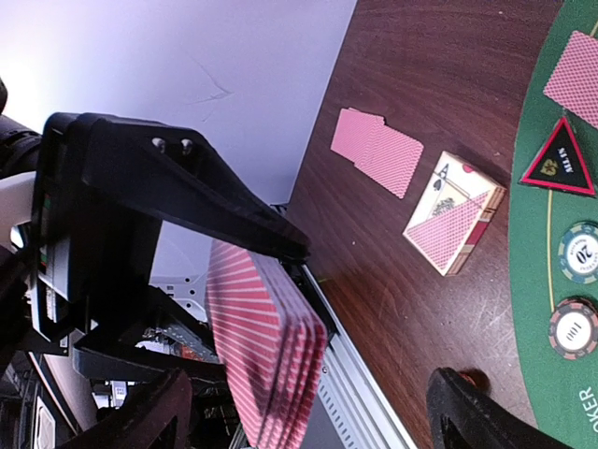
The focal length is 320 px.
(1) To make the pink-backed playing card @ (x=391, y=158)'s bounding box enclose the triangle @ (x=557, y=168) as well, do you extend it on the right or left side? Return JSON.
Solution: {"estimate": "right"}
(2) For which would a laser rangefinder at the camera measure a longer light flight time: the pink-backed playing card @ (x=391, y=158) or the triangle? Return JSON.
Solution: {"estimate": "the pink-backed playing card"}
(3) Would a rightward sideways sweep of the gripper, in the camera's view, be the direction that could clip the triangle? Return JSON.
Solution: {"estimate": "yes"}
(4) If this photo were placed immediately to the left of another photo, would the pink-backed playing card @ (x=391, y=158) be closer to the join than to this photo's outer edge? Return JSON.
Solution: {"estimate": "yes"}
